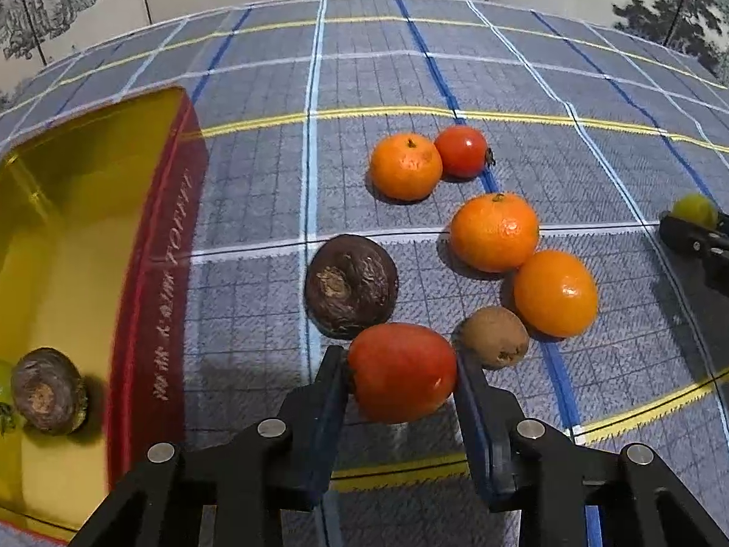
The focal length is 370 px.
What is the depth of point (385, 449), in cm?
12.9
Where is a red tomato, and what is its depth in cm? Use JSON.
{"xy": [405, 368], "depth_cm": 10.1}
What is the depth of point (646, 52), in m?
0.453
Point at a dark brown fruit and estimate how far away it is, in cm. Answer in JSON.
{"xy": [352, 277], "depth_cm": 14.0}
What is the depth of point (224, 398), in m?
0.135
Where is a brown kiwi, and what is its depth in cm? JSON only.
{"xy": [493, 332], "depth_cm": 13.8}
